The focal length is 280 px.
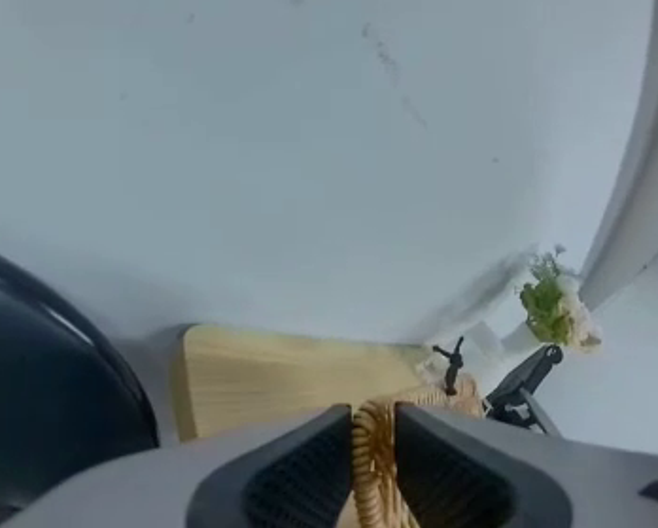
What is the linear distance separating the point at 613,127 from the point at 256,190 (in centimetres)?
49.4

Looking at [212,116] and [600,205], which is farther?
[600,205]

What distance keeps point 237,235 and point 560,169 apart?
39.7 cm

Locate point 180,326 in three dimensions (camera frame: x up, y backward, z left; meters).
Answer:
(-0.052, -0.229, 0.126)

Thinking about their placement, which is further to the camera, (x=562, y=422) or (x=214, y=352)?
(x=562, y=422)

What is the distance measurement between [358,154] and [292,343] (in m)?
0.205

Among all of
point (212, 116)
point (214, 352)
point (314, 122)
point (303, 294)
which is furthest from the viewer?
point (303, 294)

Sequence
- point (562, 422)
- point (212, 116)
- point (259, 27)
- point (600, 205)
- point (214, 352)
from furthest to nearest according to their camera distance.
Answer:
1. point (562, 422)
2. point (600, 205)
3. point (214, 352)
4. point (212, 116)
5. point (259, 27)

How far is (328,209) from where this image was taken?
0.679ft

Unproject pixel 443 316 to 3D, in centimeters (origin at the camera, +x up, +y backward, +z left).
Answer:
(-9.7, -48.4, -20.6)

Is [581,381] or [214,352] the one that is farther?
[581,381]

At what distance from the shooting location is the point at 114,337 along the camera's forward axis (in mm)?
205

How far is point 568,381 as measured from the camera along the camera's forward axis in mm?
1945

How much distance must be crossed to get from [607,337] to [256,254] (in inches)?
122.01

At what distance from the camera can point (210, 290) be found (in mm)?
217

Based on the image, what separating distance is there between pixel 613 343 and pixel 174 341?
315.8 centimetres

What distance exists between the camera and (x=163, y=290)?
0.197 metres

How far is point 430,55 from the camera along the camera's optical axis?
146 millimetres

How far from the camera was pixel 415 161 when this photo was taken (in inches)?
8.05

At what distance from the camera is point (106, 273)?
0.167 m

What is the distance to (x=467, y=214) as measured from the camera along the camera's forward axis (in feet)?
0.933

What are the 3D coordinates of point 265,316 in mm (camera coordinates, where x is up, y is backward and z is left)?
(-50, -269, 61)

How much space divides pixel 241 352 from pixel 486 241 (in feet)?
1.079
